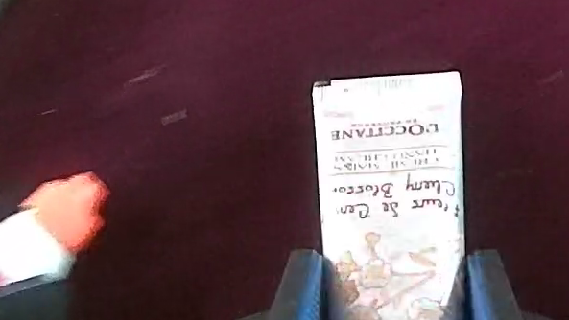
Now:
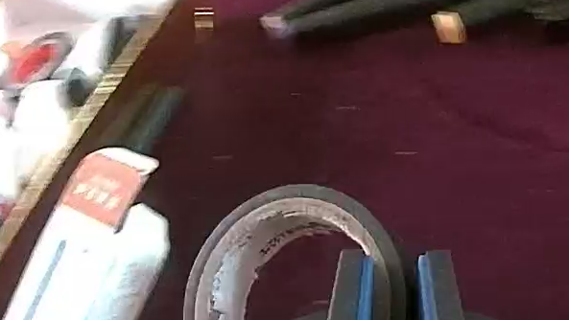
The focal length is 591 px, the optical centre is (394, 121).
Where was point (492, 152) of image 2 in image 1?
out of view
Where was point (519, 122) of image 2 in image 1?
out of view
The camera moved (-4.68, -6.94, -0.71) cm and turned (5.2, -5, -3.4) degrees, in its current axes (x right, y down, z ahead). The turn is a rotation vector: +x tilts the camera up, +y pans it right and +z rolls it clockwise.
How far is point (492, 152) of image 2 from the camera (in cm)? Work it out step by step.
Match in image 1: out of view, so can't triangulate
Depth by eye ≈ 23.7 cm
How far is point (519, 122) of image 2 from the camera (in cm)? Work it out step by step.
Match in image 1: out of view, so can't triangulate
Depth by eye ≈ 24.3 cm
